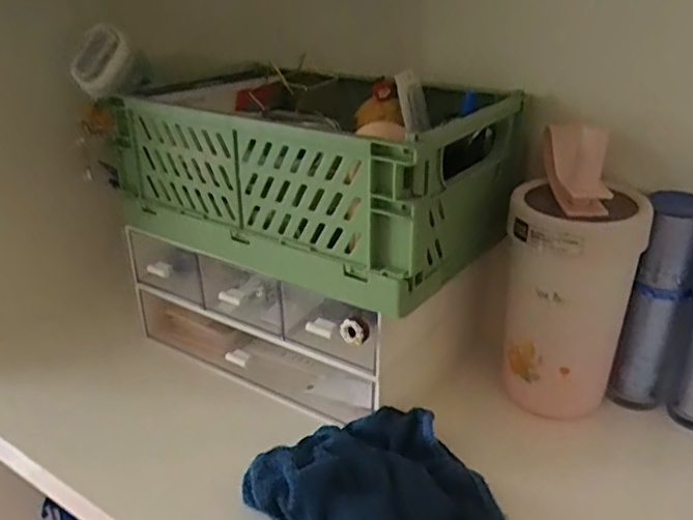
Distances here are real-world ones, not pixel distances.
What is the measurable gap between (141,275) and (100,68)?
181mm

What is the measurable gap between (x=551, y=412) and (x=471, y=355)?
8.4 cm

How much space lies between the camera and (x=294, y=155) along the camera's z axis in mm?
370

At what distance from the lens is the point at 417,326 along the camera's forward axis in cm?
42.4

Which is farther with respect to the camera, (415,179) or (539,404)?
(539,404)

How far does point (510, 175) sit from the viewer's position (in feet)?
1.444

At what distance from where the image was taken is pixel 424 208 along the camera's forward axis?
0.338 m

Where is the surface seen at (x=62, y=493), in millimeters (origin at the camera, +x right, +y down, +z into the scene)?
(-178, 146, 398)

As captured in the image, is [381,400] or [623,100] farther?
[623,100]

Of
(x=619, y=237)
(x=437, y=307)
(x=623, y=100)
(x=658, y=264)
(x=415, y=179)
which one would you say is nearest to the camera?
(x=415, y=179)

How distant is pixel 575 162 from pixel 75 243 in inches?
21.57

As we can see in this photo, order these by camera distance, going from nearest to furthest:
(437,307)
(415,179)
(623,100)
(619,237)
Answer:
1. (415,179)
2. (619,237)
3. (437,307)
4. (623,100)

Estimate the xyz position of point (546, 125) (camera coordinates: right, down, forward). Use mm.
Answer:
(135, -91, 429)

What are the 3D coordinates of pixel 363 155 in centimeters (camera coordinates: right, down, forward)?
(0.9, -5.5, 33.6)

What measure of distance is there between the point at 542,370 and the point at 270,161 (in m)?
0.221

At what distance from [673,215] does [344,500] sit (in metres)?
0.258

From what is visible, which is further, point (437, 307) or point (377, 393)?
point (437, 307)

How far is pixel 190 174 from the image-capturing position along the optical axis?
43.6 cm

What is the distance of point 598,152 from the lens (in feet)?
1.213

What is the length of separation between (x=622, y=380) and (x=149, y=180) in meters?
0.366

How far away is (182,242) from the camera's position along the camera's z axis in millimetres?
470

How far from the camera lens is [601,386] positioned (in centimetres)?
42.5

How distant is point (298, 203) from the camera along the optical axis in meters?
0.383
